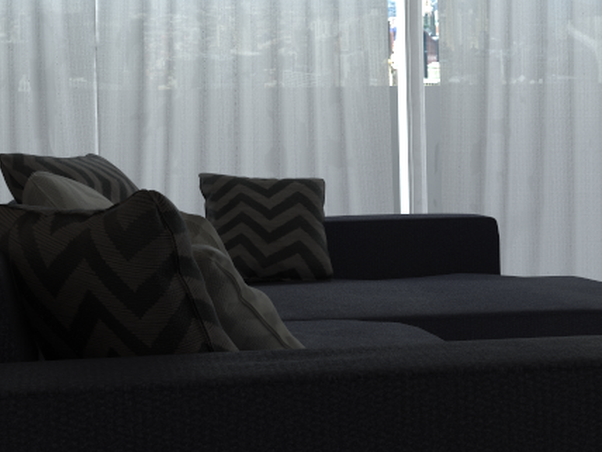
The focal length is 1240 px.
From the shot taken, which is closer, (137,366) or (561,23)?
(137,366)

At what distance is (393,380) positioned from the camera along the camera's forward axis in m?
1.31

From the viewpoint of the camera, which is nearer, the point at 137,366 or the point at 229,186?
the point at 137,366

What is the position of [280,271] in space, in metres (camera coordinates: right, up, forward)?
(-0.06, -0.14, 3.82)

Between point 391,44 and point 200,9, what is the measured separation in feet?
2.58

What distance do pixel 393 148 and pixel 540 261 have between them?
2.32 feet

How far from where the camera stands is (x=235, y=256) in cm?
380

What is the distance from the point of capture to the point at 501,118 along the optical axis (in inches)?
188

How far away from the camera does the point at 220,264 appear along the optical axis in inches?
63.1

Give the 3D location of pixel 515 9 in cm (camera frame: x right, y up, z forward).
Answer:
(83, 84, 480)

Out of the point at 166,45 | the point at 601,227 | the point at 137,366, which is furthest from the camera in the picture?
the point at 601,227

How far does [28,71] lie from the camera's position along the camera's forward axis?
4.50 meters

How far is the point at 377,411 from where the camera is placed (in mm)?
1309

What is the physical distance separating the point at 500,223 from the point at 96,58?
1.65 meters

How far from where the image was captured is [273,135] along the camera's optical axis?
4.63 m

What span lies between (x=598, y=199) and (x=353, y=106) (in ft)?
3.34

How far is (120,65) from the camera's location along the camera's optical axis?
15.0 ft

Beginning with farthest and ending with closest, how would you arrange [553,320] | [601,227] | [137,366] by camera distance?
[601,227], [553,320], [137,366]

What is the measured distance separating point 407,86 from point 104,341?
3.45m

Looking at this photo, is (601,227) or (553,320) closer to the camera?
(553,320)

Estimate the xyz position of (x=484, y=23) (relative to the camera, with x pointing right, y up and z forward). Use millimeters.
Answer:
(692, 765, 4685)

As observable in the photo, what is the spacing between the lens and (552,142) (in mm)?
4842

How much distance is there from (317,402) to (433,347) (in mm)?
175
